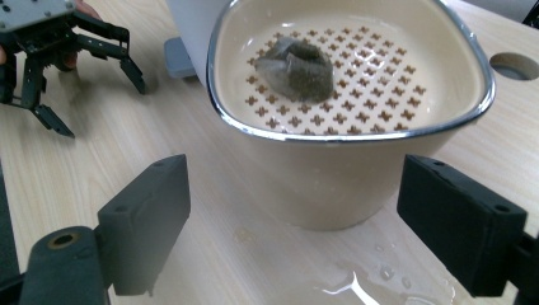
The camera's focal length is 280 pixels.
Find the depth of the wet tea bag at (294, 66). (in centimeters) Approx. 15.5 cm.
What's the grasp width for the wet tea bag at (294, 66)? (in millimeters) Approx. 48 mm.
